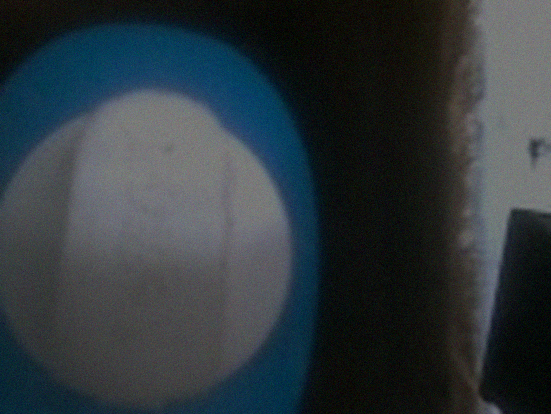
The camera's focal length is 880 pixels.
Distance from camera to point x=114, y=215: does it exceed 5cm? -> Yes.
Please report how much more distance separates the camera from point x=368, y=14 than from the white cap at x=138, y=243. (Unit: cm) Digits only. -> 7.0
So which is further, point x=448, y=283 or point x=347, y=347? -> point x=347, y=347
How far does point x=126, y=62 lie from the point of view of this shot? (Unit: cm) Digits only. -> 12.0
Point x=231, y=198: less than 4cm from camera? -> No.
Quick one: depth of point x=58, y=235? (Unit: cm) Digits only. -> 8.8
